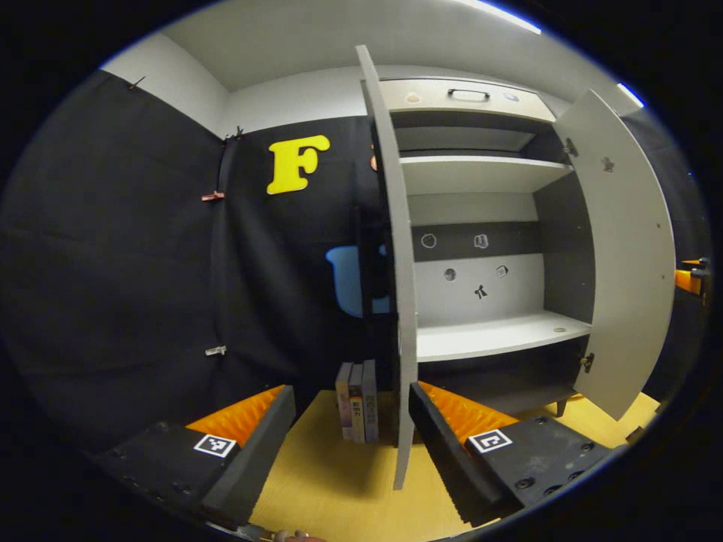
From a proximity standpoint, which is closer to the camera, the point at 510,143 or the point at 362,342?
the point at 510,143

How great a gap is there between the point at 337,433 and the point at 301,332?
491 millimetres

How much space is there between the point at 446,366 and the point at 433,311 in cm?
22.7

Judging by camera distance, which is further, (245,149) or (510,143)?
(245,149)

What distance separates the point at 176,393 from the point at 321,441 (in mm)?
544

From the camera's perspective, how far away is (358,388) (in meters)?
0.616

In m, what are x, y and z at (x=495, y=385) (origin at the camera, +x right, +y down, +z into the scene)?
(0.414, 0.392, 0.574)

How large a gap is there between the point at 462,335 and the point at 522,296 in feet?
1.054

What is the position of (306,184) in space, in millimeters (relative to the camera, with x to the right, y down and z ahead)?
(-227, -416, 941)

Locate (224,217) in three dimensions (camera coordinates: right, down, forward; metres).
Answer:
(-0.578, -0.259, 0.878)

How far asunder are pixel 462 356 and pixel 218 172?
1178 millimetres

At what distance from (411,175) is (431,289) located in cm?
38.5

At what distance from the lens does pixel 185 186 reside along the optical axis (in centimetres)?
67.3

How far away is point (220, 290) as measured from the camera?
0.866 meters

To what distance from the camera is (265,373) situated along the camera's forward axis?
0.931 meters

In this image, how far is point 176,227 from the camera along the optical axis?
2.136 feet

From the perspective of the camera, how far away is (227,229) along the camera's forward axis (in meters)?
0.893

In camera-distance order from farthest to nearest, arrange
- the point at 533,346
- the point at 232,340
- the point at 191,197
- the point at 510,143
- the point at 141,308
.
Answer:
the point at 232,340 → the point at 191,197 → the point at 510,143 → the point at 141,308 → the point at 533,346

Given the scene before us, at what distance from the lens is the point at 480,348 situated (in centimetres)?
43.4

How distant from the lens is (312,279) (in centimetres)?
95.1

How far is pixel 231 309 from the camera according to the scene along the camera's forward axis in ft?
2.953

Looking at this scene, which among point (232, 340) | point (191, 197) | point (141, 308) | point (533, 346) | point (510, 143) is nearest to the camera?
point (533, 346)

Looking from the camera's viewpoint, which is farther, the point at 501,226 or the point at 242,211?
the point at 242,211
